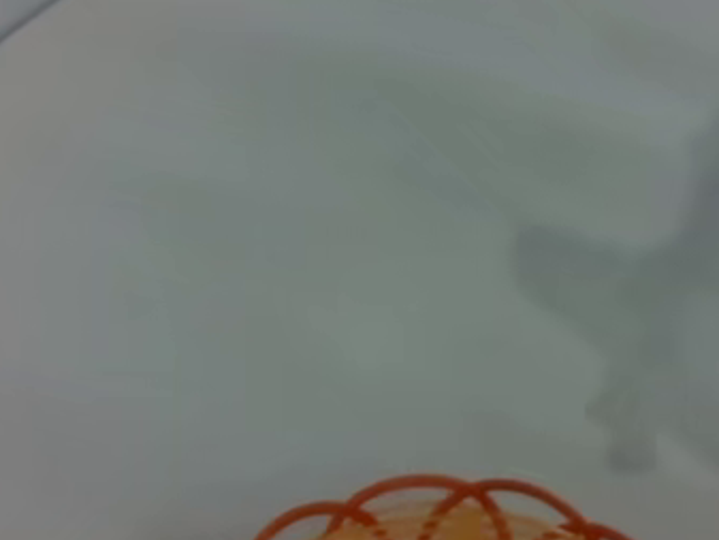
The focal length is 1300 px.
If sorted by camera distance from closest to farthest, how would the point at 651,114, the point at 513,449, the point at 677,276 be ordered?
1. the point at 513,449
2. the point at 677,276
3. the point at 651,114

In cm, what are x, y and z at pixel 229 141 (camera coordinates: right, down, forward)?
(-5.8, -5.7, 57.8)

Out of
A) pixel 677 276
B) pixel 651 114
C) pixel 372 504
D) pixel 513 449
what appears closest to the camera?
pixel 372 504

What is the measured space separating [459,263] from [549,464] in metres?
0.112

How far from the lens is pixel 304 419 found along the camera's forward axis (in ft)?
1.471

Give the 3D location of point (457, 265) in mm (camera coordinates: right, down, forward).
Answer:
(40, -2, 531)

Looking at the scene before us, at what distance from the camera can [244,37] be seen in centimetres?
65.3

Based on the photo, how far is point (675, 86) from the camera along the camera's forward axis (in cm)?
67.5

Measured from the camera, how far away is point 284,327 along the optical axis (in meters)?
0.485

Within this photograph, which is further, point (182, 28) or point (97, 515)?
point (182, 28)

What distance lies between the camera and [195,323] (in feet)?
1.574

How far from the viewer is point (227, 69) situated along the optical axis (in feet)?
2.056

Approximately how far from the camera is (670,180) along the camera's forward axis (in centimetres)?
60.4

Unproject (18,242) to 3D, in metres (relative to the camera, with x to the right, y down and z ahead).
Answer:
(-0.131, -0.011, 0.503)

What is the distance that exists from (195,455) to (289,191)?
0.161 meters

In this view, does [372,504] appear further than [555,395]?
No

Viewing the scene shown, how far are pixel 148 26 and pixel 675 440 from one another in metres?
0.338

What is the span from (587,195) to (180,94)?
191 mm

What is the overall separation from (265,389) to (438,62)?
261 mm

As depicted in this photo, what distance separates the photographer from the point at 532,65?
67.2 centimetres

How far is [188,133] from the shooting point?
0.578 metres

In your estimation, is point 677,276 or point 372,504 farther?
point 677,276

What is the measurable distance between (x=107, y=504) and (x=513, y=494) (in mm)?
128
